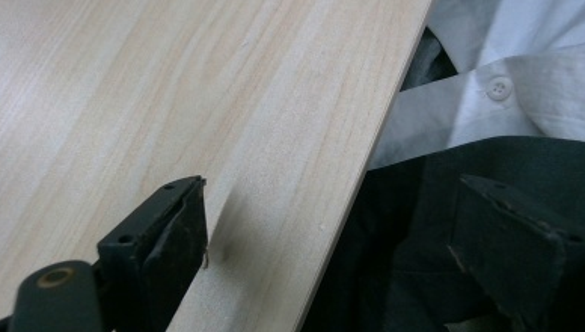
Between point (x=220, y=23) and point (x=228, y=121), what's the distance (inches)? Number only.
1.7
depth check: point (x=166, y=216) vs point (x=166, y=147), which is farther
point (x=166, y=147)
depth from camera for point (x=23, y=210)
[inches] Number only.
4.9
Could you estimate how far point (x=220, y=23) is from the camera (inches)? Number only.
5.1
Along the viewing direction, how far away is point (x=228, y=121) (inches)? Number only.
4.6
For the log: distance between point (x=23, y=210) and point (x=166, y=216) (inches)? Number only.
3.6
